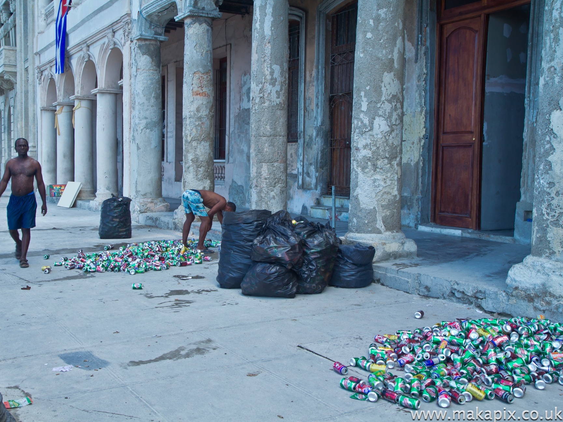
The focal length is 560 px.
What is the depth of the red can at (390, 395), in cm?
319.3
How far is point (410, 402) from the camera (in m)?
3.113
